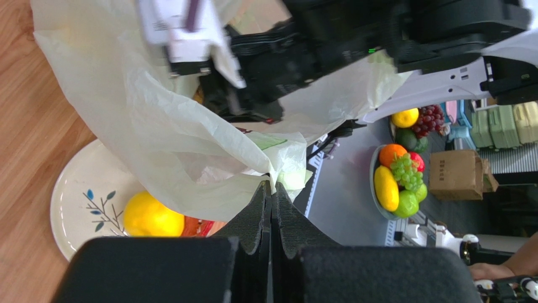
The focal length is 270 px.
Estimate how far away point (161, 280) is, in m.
0.031
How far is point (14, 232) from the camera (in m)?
0.292
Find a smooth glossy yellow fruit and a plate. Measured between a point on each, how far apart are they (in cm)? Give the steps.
Smooth glossy yellow fruit: at (404, 119), depth: about 83.4 cm
Plate: at (374, 164), depth: about 76.1 cm
Difference across the image: about 18.2 cm
Depth difference = 83.4 - 76.1 = 7.3 cm
Straight-line distance = sqrt(difference across the image^2 + depth difference^2) = sqrt(18.2^2 + 7.3^2) = 19.6 cm
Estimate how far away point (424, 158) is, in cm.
309.2
